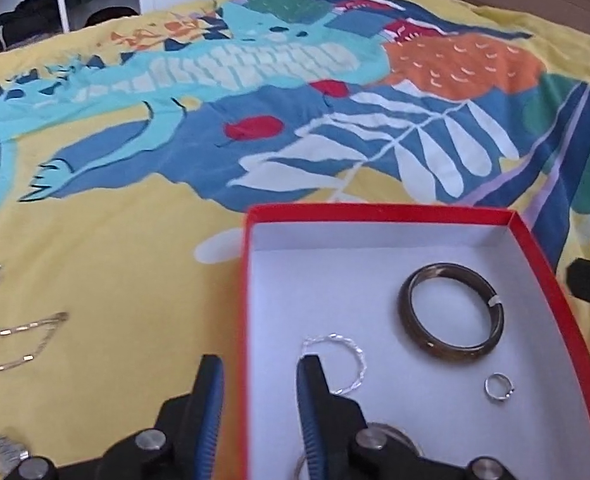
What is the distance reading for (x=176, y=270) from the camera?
0.25 metres

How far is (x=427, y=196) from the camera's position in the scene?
31.7 centimetres

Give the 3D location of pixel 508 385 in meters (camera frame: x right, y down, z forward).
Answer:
(0.134, 0.086, 0.201)

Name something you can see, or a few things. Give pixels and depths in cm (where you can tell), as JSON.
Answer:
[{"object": "chain necklace", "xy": [0, 335]}, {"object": "twisted silver bracelet", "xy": [337, 358]}, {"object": "red box", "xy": [247, 345], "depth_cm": 18.8}, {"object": "bed", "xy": [140, 244], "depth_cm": 26.8}, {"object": "small ring", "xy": [497, 386]}, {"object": "dark brown bangle", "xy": [451, 313]}]

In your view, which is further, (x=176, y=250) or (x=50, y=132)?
(x=50, y=132)

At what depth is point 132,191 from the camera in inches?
12.27

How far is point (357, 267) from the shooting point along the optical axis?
263 mm

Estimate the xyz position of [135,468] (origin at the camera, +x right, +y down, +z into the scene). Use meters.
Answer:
(-0.030, 0.044, 0.061)

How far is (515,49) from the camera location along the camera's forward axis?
0.45 m

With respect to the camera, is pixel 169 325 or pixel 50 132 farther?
pixel 50 132

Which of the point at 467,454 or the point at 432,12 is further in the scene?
the point at 432,12

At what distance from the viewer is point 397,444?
0.238ft

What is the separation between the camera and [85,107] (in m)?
0.45

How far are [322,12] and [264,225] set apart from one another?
667 millimetres

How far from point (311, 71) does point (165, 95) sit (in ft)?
0.69

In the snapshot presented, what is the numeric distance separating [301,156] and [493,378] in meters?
0.24

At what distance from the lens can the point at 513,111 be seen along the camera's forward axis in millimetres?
408

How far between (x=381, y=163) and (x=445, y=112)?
16.6 cm
